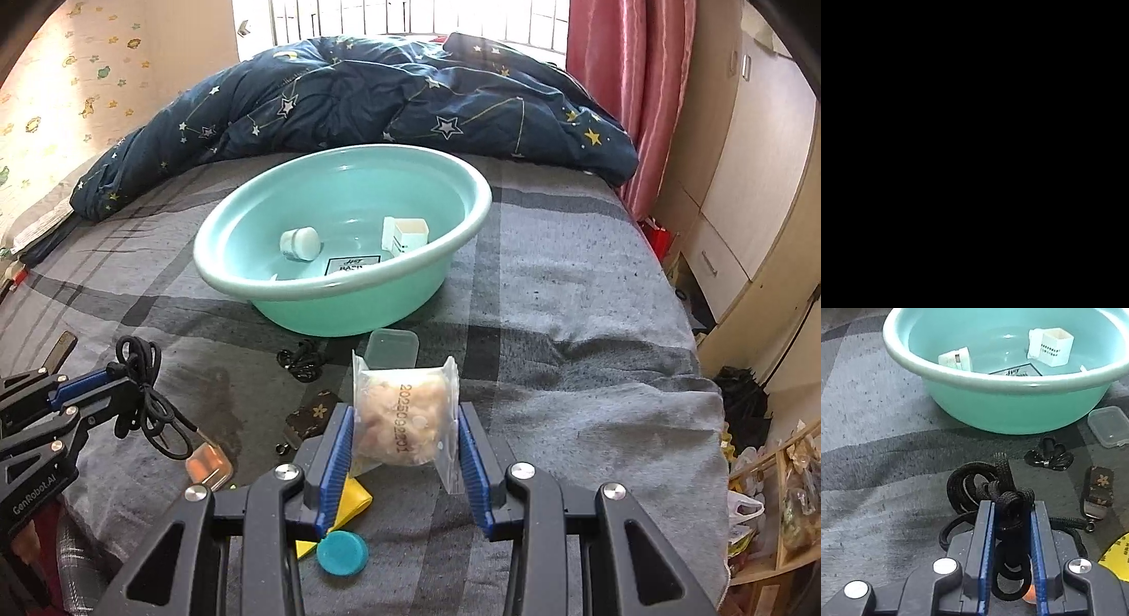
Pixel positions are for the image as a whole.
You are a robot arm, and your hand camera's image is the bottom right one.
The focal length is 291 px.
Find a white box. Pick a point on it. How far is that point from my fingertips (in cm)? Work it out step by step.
Where the fingertips would meet: at (1008, 511), depth ≈ 13.1 cm
White box: at (1053, 345), depth ≈ 34.6 cm
Forward = object depth - fingertip depth = 34.6 - 13.1 = 21.5 cm
Right of the fingertips ≈ 5.5 cm
Down from the fingertips ≈ -14.7 cm
Straight-line distance = √(forward² + right² + down²) = √(21.5² + 5.5² + (-14.7)²) = 26.6 cm
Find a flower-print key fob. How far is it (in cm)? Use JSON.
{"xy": [1098, 491], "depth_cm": 22.6}
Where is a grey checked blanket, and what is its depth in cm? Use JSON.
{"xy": [826, 440], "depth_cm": 26.6}
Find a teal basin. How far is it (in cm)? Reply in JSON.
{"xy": [901, 317], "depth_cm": 27.5}
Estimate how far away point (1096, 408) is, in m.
0.304
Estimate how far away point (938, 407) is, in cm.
30.3
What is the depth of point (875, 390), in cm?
31.9
